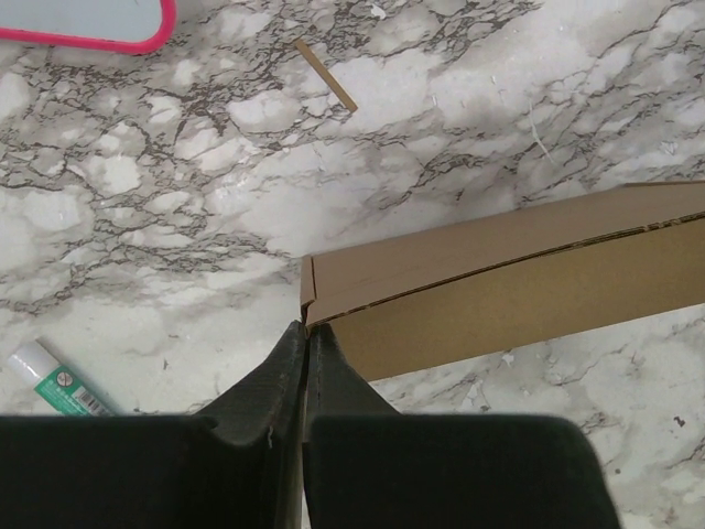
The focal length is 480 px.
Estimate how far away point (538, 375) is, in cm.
31.0
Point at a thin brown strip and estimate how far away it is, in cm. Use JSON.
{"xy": [312, 60], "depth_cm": 26.6}
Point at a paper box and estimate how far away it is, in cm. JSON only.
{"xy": [455, 292], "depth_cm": 15.7}
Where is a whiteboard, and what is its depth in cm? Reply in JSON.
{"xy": [105, 24], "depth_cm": 22.3}
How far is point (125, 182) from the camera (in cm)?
27.3
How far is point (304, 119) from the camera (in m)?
0.272
